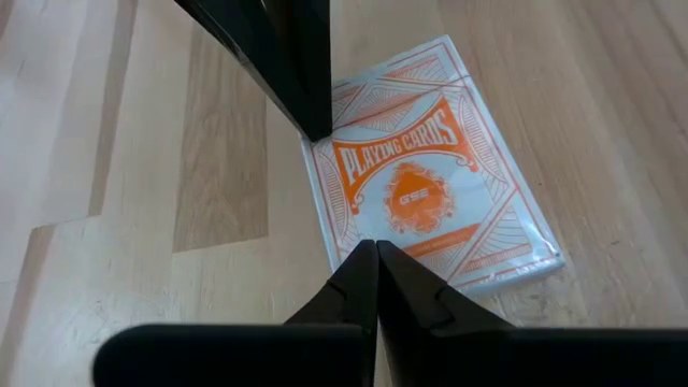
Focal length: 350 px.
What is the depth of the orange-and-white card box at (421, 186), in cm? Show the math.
True span ~ 6.7 cm
Edge pixels: (322, 231), (506, 148)
Span in pixels = sqrt((506 - 322)**2 + (231 - 148)**2) = 202 px
Distance = focal length * true span / span in pixels = 350 * 6.7 / 202 = 11.6 cm
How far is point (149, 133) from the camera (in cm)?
16.1
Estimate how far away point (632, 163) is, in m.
0.108
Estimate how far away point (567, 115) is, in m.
0.117
